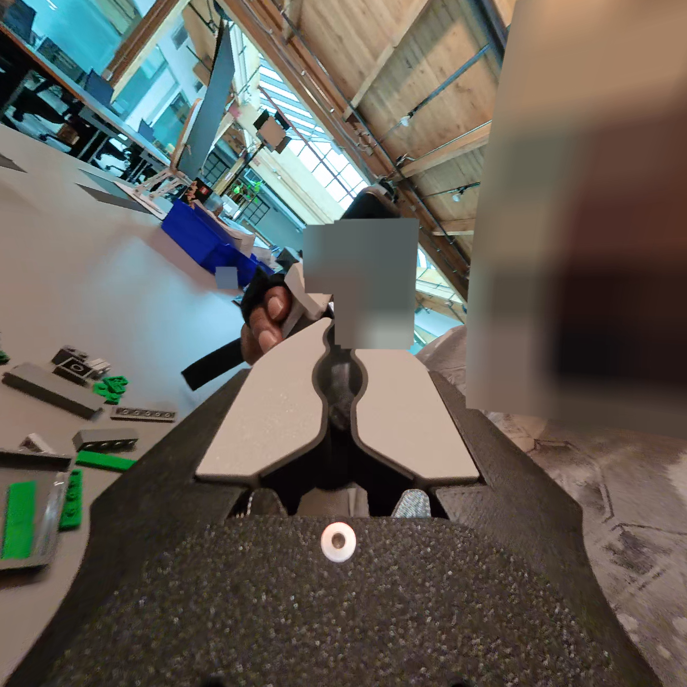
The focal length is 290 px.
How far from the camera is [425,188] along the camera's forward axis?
15.810 feet

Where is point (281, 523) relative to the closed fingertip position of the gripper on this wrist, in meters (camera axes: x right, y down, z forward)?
(-0.010, 0.041, -0.092)

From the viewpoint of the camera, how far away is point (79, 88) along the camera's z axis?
2.381 meters

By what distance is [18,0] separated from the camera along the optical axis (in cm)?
223.7

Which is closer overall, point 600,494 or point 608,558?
point 608,558

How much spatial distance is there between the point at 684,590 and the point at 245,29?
19.801 feet

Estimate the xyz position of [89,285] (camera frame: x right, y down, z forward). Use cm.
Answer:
(-27.9, -6.4, 31.7)

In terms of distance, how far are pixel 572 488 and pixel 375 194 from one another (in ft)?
0.906

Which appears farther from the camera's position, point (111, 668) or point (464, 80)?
point (464, 80)

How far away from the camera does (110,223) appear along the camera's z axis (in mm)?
545

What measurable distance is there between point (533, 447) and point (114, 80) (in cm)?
595.2

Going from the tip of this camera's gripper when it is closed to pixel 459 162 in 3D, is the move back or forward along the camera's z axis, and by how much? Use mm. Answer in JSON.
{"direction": "forward", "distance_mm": 3737}

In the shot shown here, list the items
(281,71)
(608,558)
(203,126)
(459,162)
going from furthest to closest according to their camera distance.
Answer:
(281,71)
(459,162)
(203,126)
(608,558)

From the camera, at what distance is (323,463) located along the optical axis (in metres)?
0.073

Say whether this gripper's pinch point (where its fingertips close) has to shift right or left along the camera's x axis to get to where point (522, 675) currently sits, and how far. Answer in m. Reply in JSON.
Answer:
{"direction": "right", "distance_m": 0.024}

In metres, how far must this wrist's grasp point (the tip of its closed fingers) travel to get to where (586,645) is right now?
0.121

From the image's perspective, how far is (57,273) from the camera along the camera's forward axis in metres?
0.292

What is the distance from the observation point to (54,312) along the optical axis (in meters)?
0.244

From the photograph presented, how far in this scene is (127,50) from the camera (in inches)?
147.44

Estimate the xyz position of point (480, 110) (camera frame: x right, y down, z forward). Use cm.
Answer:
(146.3, -250.2, 308.9)

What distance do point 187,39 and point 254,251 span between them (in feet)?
20.636

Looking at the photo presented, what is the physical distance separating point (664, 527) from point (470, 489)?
0.224 meters

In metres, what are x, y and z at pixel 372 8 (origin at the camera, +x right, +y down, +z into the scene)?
(0.304, -3.539, 3.041)

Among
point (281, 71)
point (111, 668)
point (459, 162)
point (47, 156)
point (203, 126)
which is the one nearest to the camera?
point (111, 668)

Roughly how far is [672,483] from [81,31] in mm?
6921

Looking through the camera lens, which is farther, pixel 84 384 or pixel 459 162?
pixel 459 162

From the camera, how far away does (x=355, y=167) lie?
4.905m
